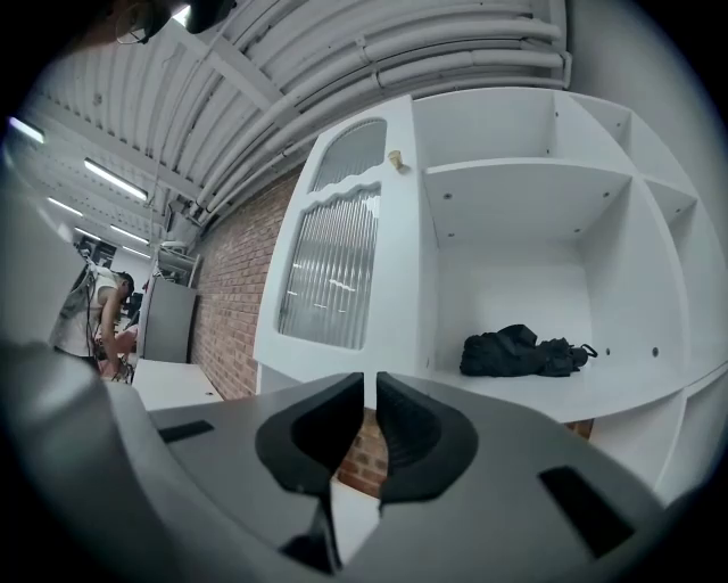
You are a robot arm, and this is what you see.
Query: Could you estimate how far the small knob at (396,161) is from the camera? Answer in inches. Number only.
Result: 8.7
Query: i need the depth for the black bag at (521,351)
Answer in inches. Number only.
Result: 9.0
Query: Could you estimate how far the surface at (510,273) is from the camera? Answer in inches. Number only.
Result: 13.1
Query: What's the distance from my viewpoint to the surface at (435,159)? Answer in inches. Number only.
Result: 17.7
Query: Please determine how far apart the white cabinet door at (336,279) and the black bag at (521,351) are. Answer in inches. Number only.
Result: 13.1
Query: What's the range from the camera to the white cabinet door at (336,279)? Answer in inches. Number only.
Result: 9.4
